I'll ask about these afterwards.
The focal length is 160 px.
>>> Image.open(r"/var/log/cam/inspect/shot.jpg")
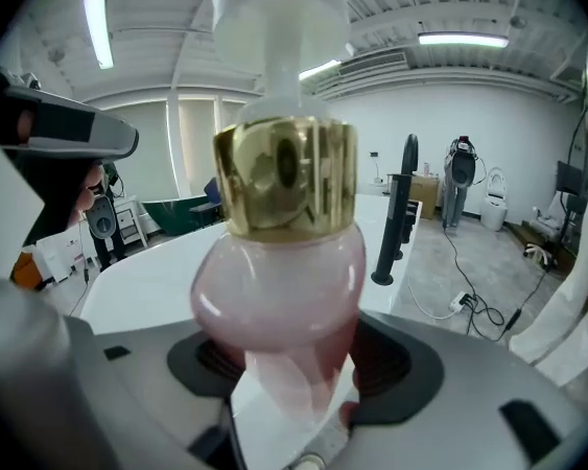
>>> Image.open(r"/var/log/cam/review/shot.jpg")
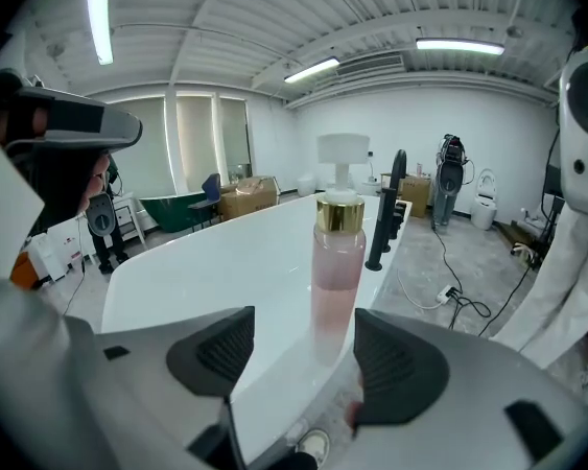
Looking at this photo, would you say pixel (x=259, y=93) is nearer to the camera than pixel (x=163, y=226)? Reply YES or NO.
NO

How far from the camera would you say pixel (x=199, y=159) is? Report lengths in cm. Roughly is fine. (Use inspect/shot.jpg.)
Roughly 296 cm.

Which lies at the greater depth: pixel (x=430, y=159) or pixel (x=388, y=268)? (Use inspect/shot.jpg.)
Pixel (x=430, y=159) lies farther out.

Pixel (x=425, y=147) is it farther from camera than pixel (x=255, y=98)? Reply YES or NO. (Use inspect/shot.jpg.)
NO

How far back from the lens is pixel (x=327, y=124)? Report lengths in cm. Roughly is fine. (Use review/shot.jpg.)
I'd estimate 363 cm.

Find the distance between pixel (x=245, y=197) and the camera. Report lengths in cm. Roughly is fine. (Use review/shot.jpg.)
About 232 cm.

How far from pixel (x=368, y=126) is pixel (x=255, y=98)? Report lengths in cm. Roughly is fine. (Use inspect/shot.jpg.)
That's roughly 287 cm.

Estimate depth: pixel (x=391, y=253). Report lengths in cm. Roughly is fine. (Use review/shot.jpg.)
It's roughly 43 cm from the lens.

